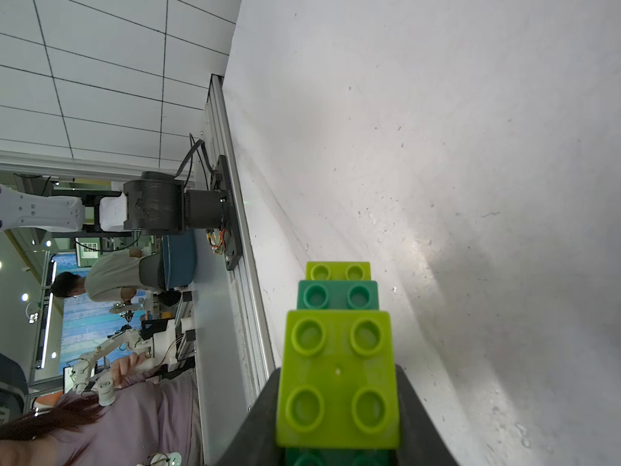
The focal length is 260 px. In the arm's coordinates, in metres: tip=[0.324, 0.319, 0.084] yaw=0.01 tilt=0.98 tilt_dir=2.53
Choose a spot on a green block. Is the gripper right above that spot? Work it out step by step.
Green block: at (336, 410)
Spot straight below the gripper: (440, 338)
Offset right in the image ≈ 0.018 m (measured parallel to the ground, though from here the point appears left of the landing spot)
Offset up in the image ≈ 0.005 m (measured parallel to the ground, though from here the point appears below the landing spot)
Image right, in the arm's axes = (cos(yaw), sin(yaw)) = (cos(0.01), sin(0.01)) = (1.000, 0.010)
Image up, in the arm's axes = (-sin(yaw), cos(yaw)) = (-0.010, 1.000)
Move = offset right × image right + offset up × image up = 0.018 × (1.000, 0.010) + 0.005 × (-0.010, 1.000) = (0.018, 0.005) m
Goal = tip + move = (0.324, 0.319) + (0.018, 0.005) = (0.342, 0.324) m
Distance to move = √(0.018² + 0.005²) = 0.019 m
Lined up (within 0.02 m)? 0.019 < 0.02, so yes
